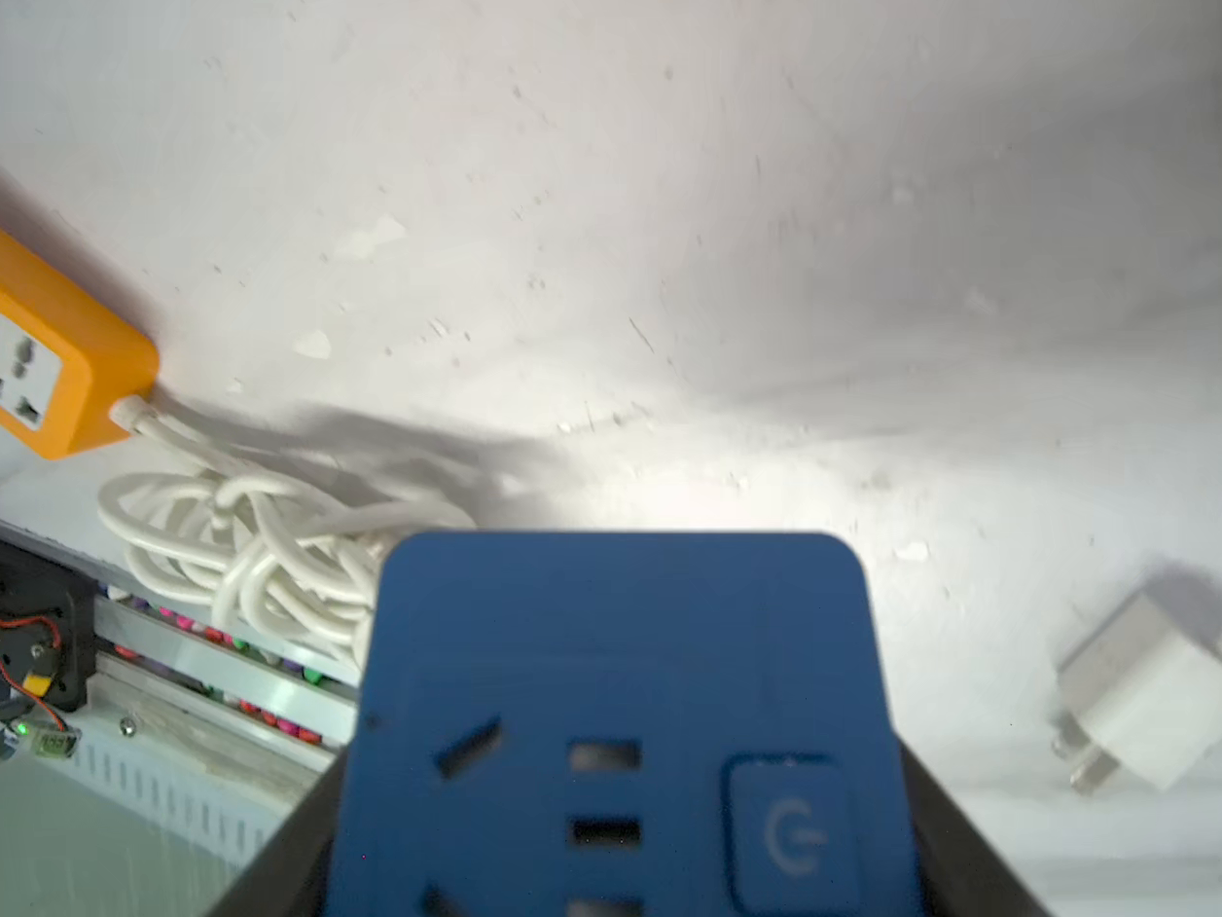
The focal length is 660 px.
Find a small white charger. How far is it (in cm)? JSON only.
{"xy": [1148, 710], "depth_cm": 16.6}
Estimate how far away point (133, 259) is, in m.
0.278
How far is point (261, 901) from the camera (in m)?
0.068
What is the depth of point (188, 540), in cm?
23.1
